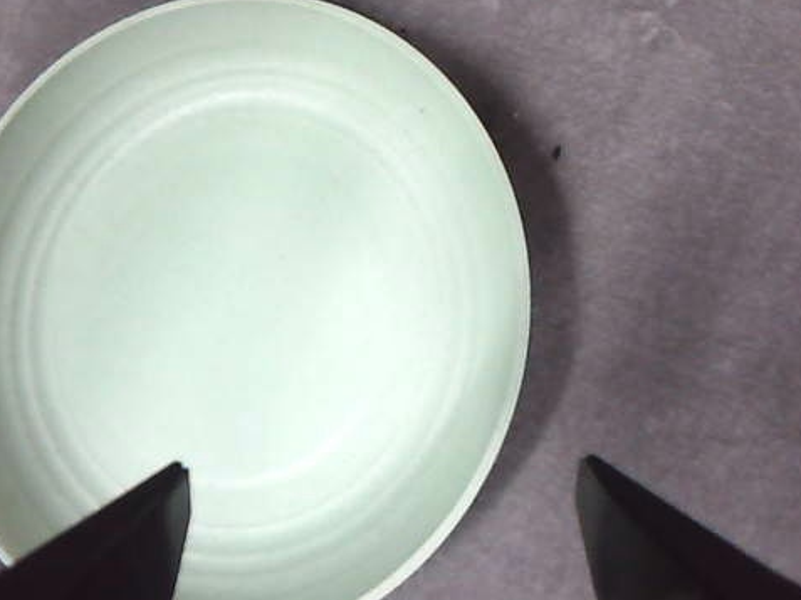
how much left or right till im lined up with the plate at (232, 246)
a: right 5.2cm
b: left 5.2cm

b

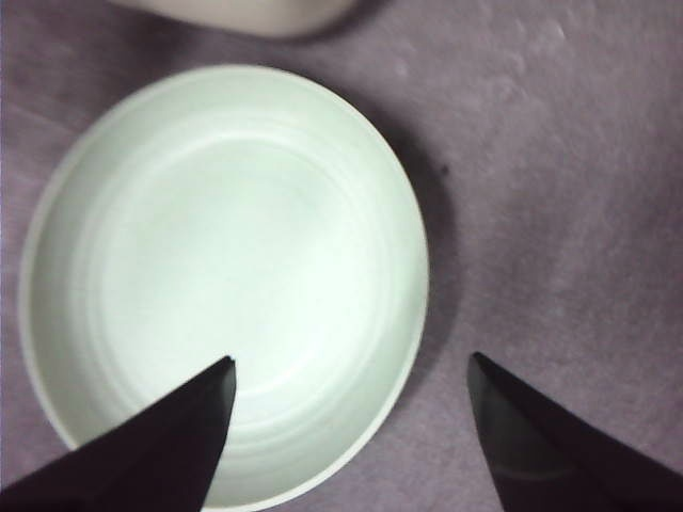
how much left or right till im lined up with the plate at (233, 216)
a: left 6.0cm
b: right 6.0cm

a

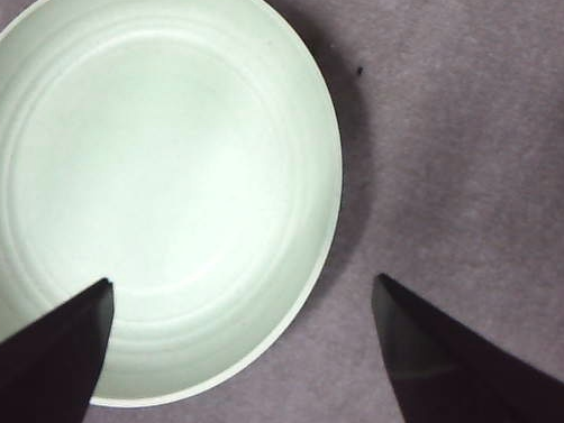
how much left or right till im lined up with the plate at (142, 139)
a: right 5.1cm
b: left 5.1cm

b

